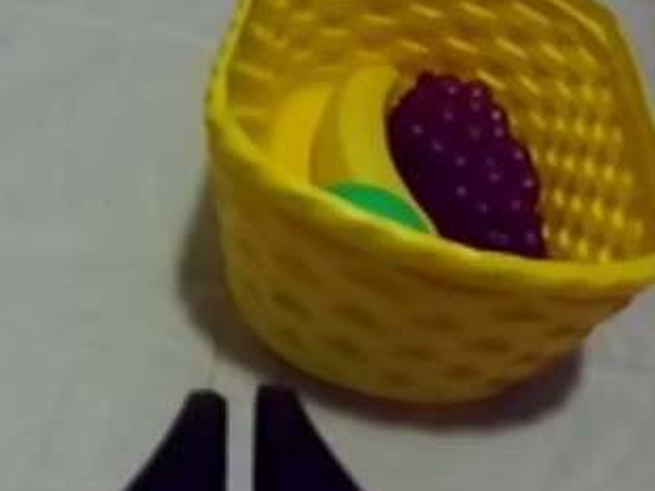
**Question:** From the camera, how far is point (455, 7) in cm?
**Answer:** Approximately 41.1 cm

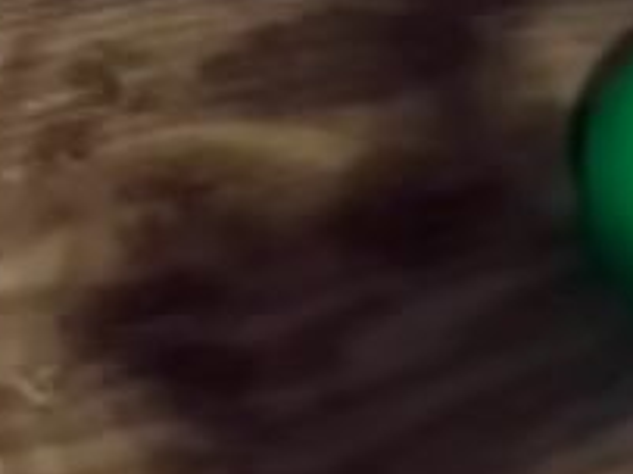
**Question:** From the camera, how far is the board near (288, 310) in cm?
**Answer:** Approximately 27.3 cm

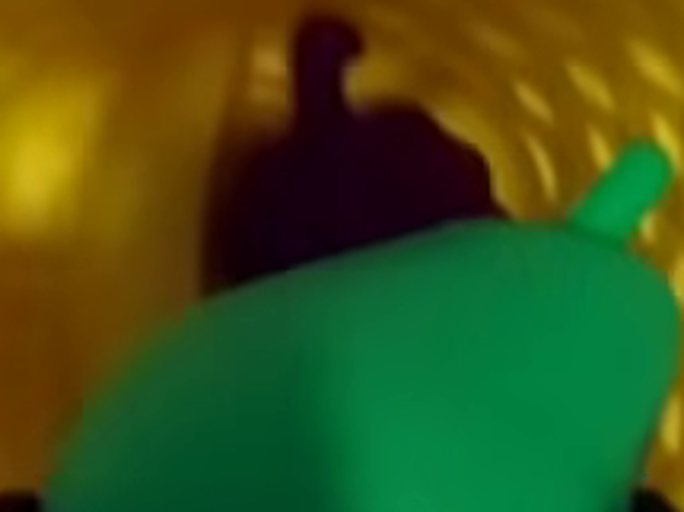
**Question:** From the camera, how far is point (27, 1) in cm?
**Answer:** Approximately 22.6 cm

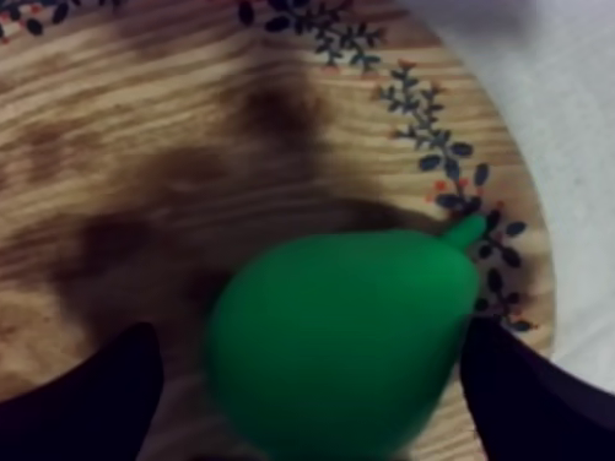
**Question:** From the camera, how far is the pear near (334, 351) in cm?
**Answer:** Approximately 10.3 cm

